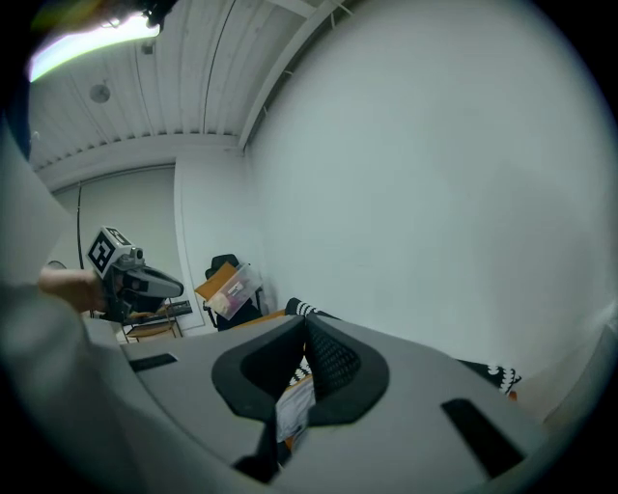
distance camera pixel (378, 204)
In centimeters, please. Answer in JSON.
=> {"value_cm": 62.7}
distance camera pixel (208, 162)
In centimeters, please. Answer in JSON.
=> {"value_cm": 175.5}
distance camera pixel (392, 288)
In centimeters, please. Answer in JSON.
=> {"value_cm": 61.1}
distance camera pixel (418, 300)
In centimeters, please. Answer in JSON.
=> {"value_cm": 51.2}
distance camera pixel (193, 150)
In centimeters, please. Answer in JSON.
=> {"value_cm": 161.9}
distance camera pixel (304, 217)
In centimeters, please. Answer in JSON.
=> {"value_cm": 111.1}
